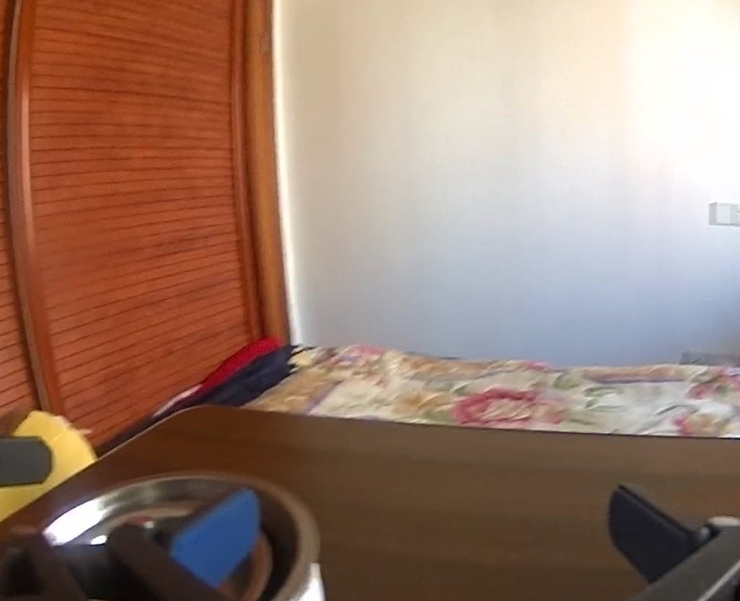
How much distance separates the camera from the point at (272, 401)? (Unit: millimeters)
Its depth is about 1307 mm.
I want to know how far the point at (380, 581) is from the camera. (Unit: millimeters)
Roughly 315 mm.
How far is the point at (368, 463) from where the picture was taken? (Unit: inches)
It's 19.0 in away.
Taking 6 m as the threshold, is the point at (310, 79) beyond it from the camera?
Nope.
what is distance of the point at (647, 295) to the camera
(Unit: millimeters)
Its depth is about 1977 mm.
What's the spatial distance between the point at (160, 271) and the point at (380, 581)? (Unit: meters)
About 1.066 m.
